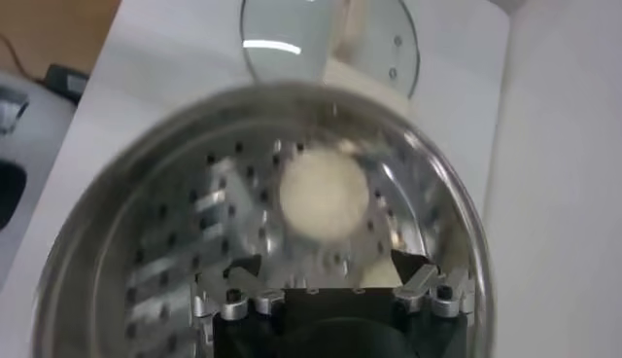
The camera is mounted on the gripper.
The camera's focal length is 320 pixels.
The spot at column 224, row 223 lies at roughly 27.0 centimetres from the camera.
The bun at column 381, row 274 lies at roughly 30.0 centimetres from the camera.
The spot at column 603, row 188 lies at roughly 39.4 centimetres from the camera.
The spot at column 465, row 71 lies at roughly 54.9 centimetres from the camera.
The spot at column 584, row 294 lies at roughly 38.1 centimetres from the camera.
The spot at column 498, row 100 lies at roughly 56.3 centimetres from the camera.
